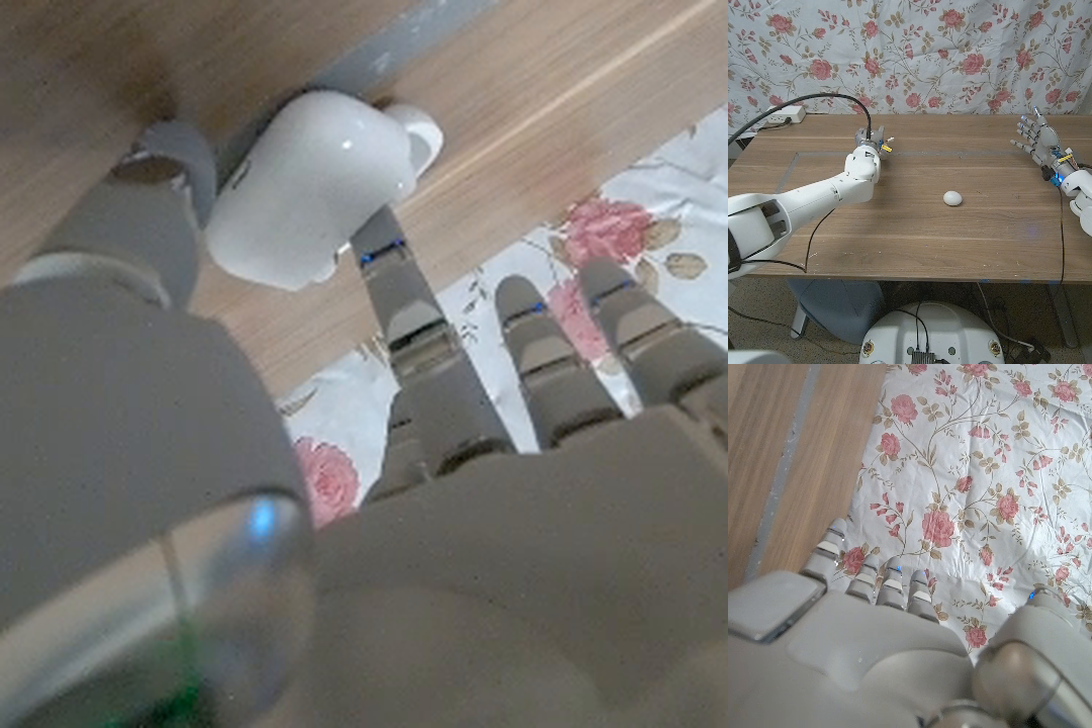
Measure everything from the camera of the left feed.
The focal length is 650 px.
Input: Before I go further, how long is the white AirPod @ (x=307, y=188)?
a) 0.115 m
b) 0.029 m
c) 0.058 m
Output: c)
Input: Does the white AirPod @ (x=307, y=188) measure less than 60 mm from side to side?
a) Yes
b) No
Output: a)
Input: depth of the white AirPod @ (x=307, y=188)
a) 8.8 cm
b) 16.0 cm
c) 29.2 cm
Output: b)
